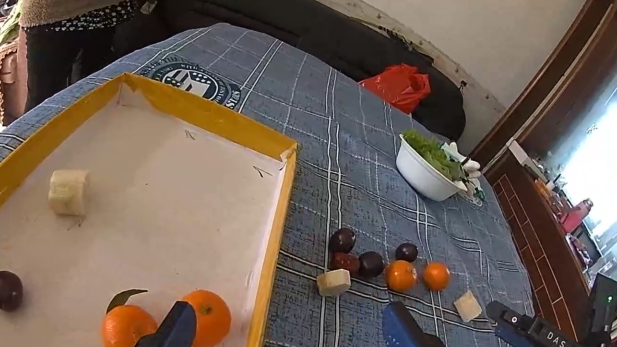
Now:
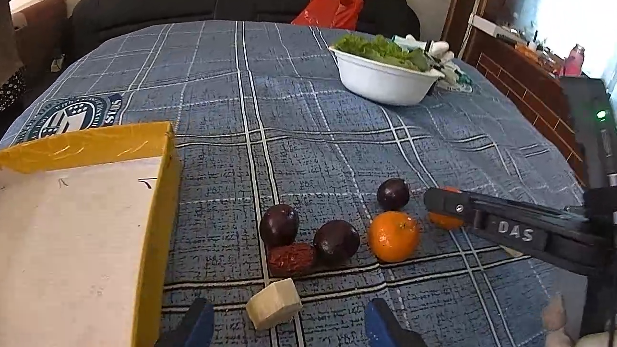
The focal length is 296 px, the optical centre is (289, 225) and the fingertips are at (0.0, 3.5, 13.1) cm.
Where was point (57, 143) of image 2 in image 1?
[201, 104]
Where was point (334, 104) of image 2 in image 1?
[387, 178]
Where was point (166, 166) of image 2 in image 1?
[288, 173]
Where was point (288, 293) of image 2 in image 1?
[347, 278]
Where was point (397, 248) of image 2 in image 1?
[401, 284]
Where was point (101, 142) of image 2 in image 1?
[239, 125]
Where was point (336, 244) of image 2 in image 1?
[372, 266]
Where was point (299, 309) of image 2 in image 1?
[342, 292]
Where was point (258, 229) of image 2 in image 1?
[328, 237]
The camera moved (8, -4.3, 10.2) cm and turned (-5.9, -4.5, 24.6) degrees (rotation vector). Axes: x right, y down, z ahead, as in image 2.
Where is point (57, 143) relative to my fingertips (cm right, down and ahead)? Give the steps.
In image 1: (201, 104)
Lens distortion: too large to triangulate
Depth: about 20.4 cm
Right of the camera: about -21.6 cm
Down from the camera: about -7.6 cm
From the fingertips = (right, down, depth) - fingertips = (-21.6, -7.6, 20.4) - (0.0, 3.5, 13.1) = (-21.6, -11.1, 7.3) cm
Between the fingers? no
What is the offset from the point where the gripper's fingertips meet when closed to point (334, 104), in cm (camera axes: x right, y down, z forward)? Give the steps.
In image 1: (387, 178)
Lens distortion: small
Corrected for the turn = (387, 178) rotated by (5.9, 4.5, -24.6) degrees = (379, 101)
Shift in x = 379 - 334 = 45 px
Pixels from centre = 379 - 289 = 90 px
Depth = (focal length * move right - pixels from centre * move ahead) / shift = (296 * 8 - 90 * 10.2) / 45 = (2368 - 918) / 45 = 1450 / 45 = 32.2 cm
Right of the camera: about 5.2 cm
Down from the camera: about -14.1 cm
From the fingertips = (right, down, depth) - fingertips = (5.2, -14.1, 32.2) - (0.0, 3.5, 13.1) = (5.2, -17.6, 19.1) cm
Between the fingers? no
